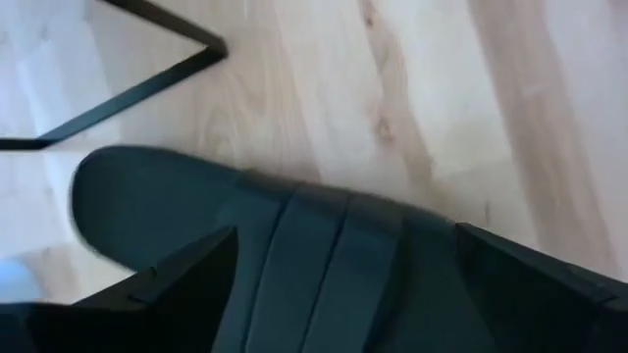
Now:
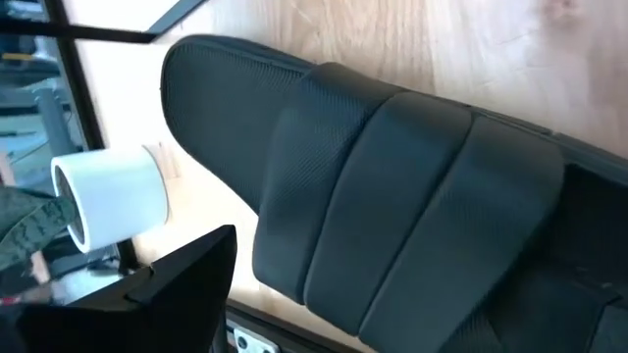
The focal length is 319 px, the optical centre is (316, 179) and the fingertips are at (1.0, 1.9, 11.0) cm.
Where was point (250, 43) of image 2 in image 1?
[169, 151]
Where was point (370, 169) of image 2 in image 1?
[289, 239]
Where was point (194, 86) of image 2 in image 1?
[111, 189]
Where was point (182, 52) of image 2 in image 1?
[97, 162]
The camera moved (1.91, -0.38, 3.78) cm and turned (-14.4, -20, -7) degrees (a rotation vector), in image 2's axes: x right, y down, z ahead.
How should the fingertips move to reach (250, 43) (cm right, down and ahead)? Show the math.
In image 1: (169, 151)
Lens distortion: small
Corrected for the turn = (169, 151) rotated by (14.4, 20, 7) degrees = (294, 62)
Parallax in x = 294 - 250 = 44 px
Pixels from centre = 294 - 316 = -22 px
Depth = (focal length · move right - pixels from centre · move ahead) / parallax = (319 · 1.91 - (-22) · 3.78) / 44 = (609.29 - (-83.16)) / 44 = 692.45 / 44 = 15.7 cm
Right of the camera = (x - centre x) · depth / focal length = (250 - 316) · 15.7 / 319 = -3.2 cm
Down from the camera = (y - centre y) · depth / focal length = (43 - 179) · 15.7 / 319 = -6.7 cm
Offset = (right, down, depth) - fingertips = (-3.2, -6.7, 15.7) - (1.0, 1.9, 11.0) = (-4.2, -8.6, 4.7) cm
If I closed now, would that point be between the fingertips? no
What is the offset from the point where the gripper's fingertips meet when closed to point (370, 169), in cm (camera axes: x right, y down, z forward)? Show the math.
In image 1: (289, 239)
Lens distortion: small
Corrected for the turn = (289, 239) rotated by (14.4, 20, 7) degrees = (400, 161)
Parallax in x = 400 - 370 = 30 px
Pixels from centre = 400 - 316 = 84 px
Depth = (focal length · move right - pixels from centre · move ahead) / parallax = (319 · 1.91 - 84 · 3.78) / 30 = (609.29 - 317.52) / 30 = 291.77 / 30 = 9.7 cm
Right of the camera = (x - centre x) · depth / focal length = (370 - 316) · 9.7 / 319 = 1.6 cm
Down from the camera = (y - centre y) · depth / focal length = (169 - 179) · 9.7 / 319 = -0.3 cm
Offset = (right, down, depth) - fingertips = (1.6, -0.3, 9.7) - (1.0, 1.9, 11.0) = (0.6, -2.2, -1.3) cm
If I closed now, would that point be between the fingertips? no
